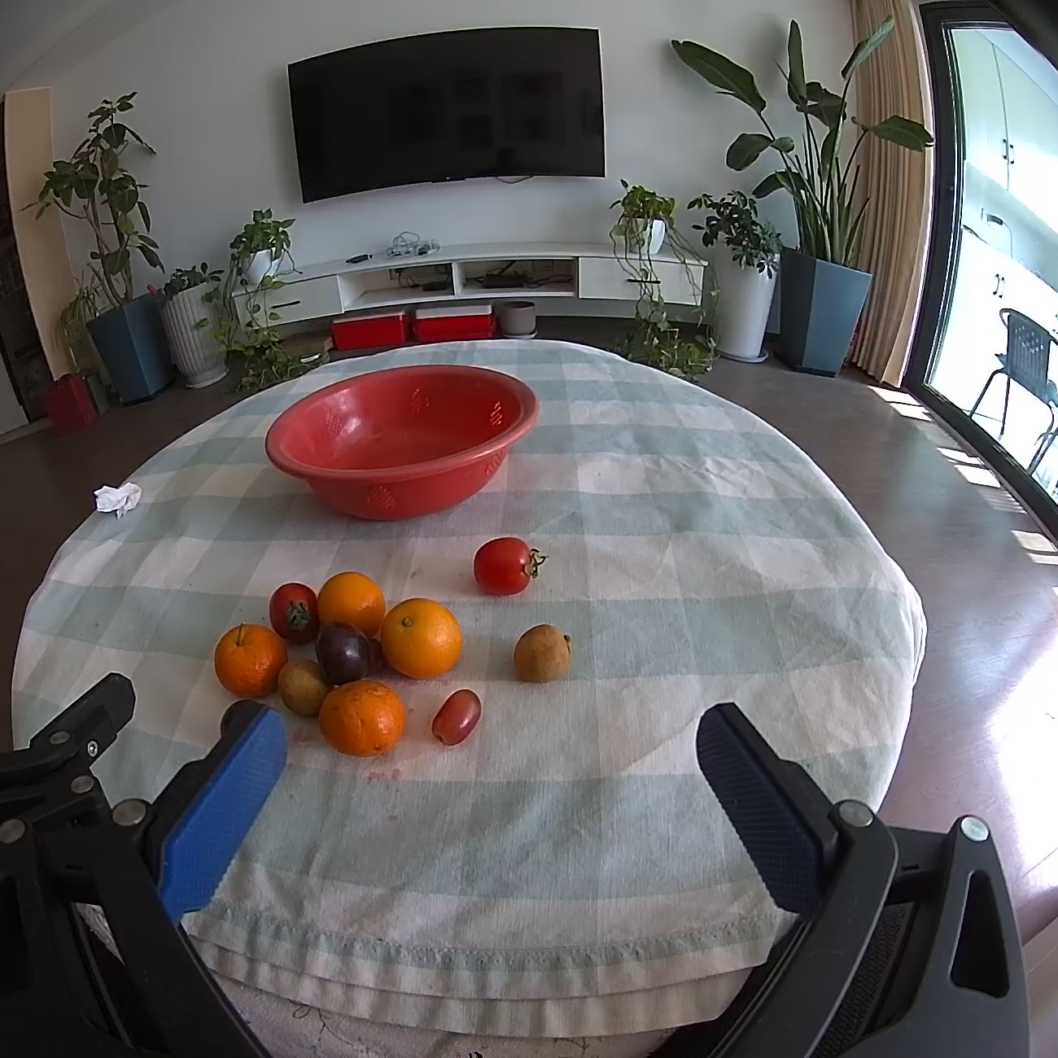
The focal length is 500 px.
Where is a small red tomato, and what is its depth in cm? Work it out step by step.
Position in the image: (509, 563)
Endpoints: (486, 592), (523, 541)
Span in the image = √((523 - 486)² + (592 - 541)²) = 63 px
Actual span ≈ 3.4 cm
Depth = focal length × actual span / span in the image = 500 × 3.4 / 63 = 27.0 cm
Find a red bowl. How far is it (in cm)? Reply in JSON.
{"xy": [400, 442], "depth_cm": 41.4}
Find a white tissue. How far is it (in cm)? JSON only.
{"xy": [120, 501], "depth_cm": 36.6}
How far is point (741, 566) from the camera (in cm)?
28.0
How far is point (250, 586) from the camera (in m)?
0.30
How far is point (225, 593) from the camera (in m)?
0.29
